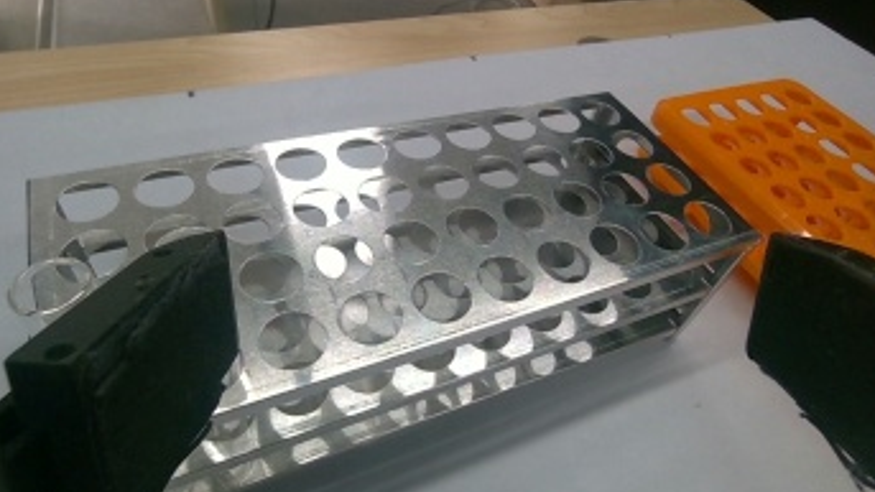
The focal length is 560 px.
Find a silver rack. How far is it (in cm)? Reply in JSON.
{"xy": [473, 248], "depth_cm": 18.8}
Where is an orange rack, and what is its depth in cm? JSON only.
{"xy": [789, 159], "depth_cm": 30.0}
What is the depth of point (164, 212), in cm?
17.8
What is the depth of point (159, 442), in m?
0.070
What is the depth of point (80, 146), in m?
0.298
